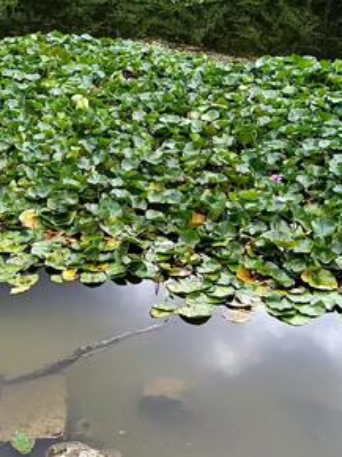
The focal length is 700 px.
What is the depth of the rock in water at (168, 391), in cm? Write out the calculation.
Endpoints: (142, 388), (189, 391)
Real size ≈ 22.5 cm
Size in pixels = sqrt((189 - 142)^2 + (391 - 388)^2) = 47 px
Depth = focal length * real size / size in pixels = 700 * 22.5 / 47 = 335.1 cm
